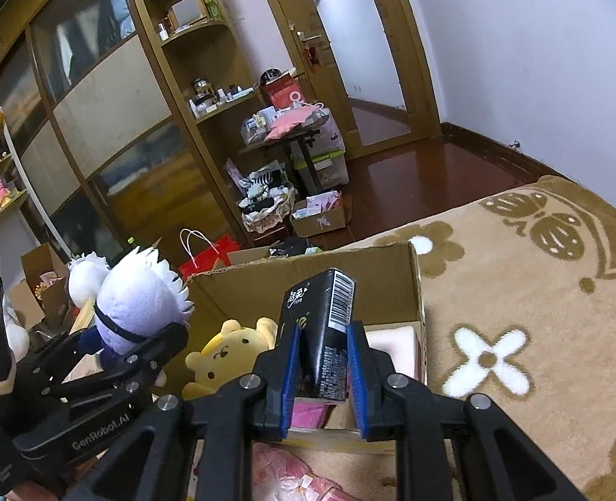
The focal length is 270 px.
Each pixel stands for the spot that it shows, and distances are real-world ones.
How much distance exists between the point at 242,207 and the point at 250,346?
1.159m

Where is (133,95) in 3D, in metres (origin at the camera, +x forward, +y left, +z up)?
(0.917, 0.808, 0.710)

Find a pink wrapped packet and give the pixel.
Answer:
(311, 497)

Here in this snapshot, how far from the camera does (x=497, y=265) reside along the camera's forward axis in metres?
0.264

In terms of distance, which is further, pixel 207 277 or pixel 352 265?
pixel 207 277

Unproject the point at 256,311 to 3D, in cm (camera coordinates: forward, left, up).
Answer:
(30.7, 6.0, -6.9)

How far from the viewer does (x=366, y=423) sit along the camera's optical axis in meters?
0.061

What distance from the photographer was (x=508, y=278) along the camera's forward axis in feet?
0.805

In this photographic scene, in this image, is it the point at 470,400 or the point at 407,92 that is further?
the point at 407,92

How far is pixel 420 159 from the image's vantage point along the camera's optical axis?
5.284 ft

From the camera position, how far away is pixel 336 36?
138.8 cm

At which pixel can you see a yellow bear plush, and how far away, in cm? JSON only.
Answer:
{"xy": [231, 355], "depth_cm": 22.7}

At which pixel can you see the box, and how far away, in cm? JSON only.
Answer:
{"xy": [306, 262], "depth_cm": 23.9}

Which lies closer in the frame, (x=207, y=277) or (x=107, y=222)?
(x=207, y=277)

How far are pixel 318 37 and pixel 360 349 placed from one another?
186.9 cm

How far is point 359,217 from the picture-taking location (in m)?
1.308

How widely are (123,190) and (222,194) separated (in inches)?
24.22

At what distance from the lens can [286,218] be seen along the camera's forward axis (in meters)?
1.252

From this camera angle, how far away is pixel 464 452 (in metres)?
0.051

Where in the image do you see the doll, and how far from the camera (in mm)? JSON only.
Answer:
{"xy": [140, 302], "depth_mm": 141}

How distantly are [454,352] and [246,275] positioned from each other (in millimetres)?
218

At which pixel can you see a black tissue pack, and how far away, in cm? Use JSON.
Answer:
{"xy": [324, 333], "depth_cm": 11.1}

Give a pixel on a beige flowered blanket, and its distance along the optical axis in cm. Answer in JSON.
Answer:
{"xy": [524, 320], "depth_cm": 20.1}
